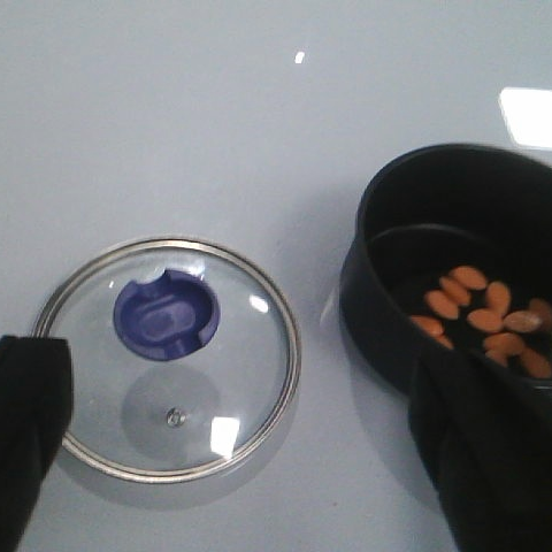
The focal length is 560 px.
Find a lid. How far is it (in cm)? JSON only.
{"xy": [181, 334], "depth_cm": 32.6}
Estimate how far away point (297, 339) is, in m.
0.380
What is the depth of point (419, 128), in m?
0.505
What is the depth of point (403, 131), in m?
0.500
